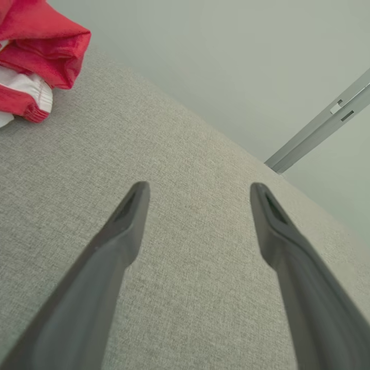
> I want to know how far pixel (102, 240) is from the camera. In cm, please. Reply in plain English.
Roughly 7.5 centimetres.
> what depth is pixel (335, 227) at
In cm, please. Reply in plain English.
Its depth is about 43.5 centimetres.
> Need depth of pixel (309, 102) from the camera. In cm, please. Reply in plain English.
The depth is 62.9 centimetres.
